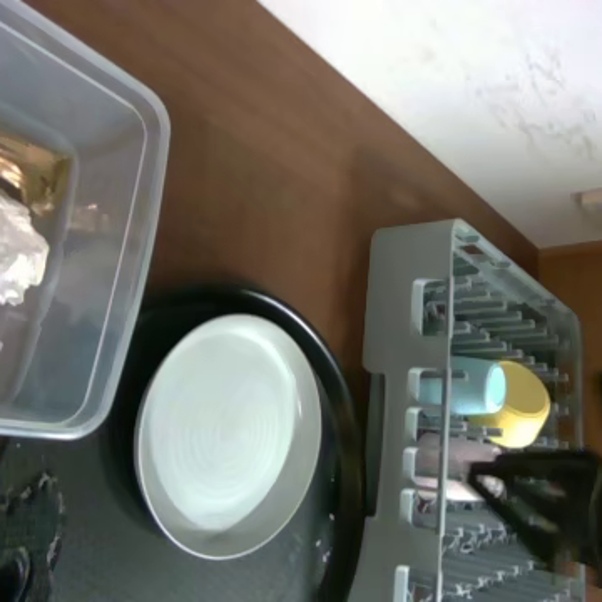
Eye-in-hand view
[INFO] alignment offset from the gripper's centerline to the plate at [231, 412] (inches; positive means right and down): -3.2, 8.1
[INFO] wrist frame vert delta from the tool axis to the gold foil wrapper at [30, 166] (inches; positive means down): -0.2
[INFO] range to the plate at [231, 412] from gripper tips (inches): 14.4
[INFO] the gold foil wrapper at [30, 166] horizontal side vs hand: left
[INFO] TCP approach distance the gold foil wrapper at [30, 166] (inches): 9.6
